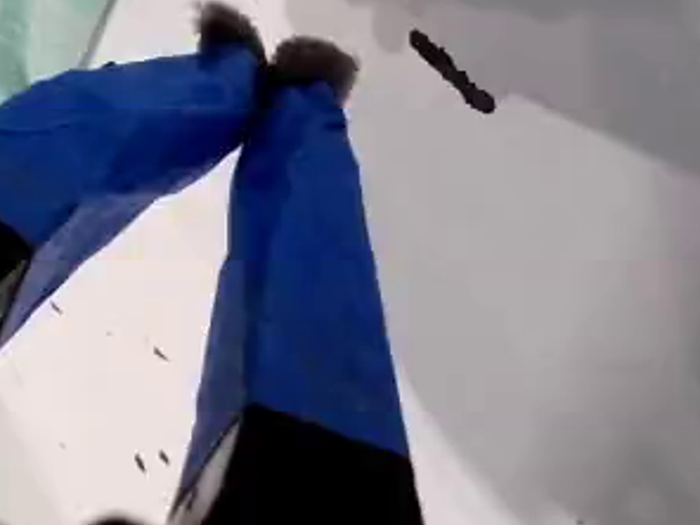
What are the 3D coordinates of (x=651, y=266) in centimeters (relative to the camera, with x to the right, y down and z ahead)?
(3.9, 0.0, 15.8)

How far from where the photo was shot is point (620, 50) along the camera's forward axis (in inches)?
5.91

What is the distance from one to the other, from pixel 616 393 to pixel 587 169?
0.033 m

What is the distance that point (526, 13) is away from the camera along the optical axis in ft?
0.515

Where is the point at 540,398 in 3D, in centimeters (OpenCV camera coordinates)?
(2.8, 2.0, 17.7)

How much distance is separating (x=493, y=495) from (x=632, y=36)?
7.9 centimetres

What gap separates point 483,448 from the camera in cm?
18.8

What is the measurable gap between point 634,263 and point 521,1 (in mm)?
38

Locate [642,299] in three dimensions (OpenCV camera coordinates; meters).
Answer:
(0.039, 0.005, 0.160)

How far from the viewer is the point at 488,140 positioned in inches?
6.61

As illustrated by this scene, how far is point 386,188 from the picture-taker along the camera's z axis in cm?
18.3

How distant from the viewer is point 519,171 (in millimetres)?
166

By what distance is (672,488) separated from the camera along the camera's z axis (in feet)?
0.548

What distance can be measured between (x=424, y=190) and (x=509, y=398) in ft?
0.112

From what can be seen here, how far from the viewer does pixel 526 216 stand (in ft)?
0.551

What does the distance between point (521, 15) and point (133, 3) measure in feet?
0.279

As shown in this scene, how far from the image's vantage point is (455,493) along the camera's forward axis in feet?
0.641
